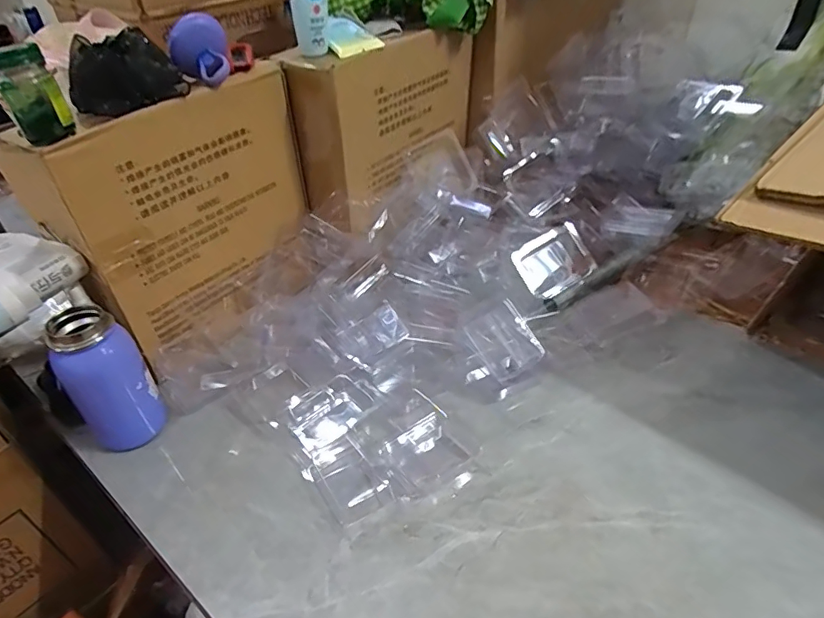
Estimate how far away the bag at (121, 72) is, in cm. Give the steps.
Edges: (68, 82), (188, 82)
Real size: about 11.4 cm
Apparent size = 188 - 68 = 120 px
Focal length: about 500 px
Distance from the camera = focal length * real size / apparent size = 500 * 11.4 / 120 = 47.5 cm
